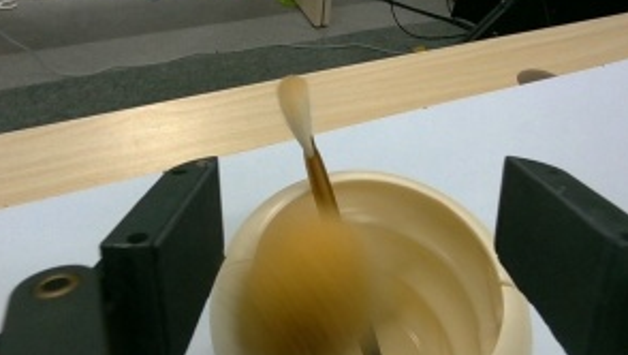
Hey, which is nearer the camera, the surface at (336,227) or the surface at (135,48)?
the surface at (336,227)
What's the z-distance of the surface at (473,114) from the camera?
approximately 14.2 inches
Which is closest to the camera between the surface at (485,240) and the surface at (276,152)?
the surface at (485,240)
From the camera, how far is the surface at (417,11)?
approximately 70.8 inches
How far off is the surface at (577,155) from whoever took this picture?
approximately 13.2 inches
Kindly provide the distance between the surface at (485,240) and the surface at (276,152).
approximately 7.3 inches
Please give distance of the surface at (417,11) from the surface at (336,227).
approximately 71.8 inches
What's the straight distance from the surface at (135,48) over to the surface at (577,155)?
approximately 59.1 inches
